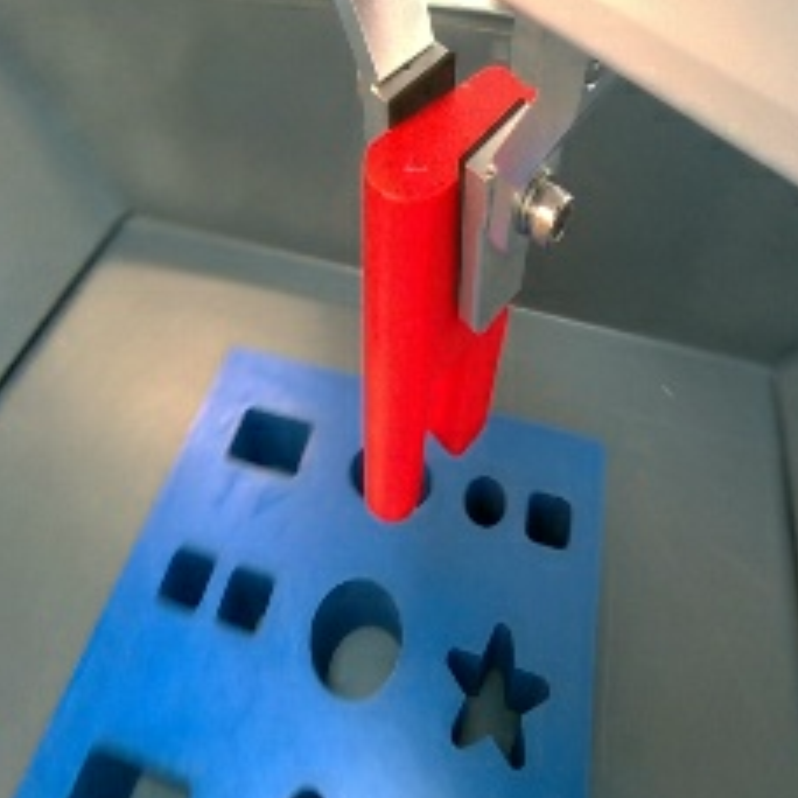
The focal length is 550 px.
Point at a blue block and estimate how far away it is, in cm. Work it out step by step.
Location: (243, 652)
Edges: (118, 585), (593, 608)
Size in the image = sqrt((593 - 118)**2 + (608 - 585)**2) = 476 px
True size ~ 23.0 cm
Depth = focal length * true size / size in the image = 550 * 23.0 / 476 = 26.6 cm
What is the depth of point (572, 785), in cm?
22.1
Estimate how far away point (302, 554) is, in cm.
27.2
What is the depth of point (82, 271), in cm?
45.4
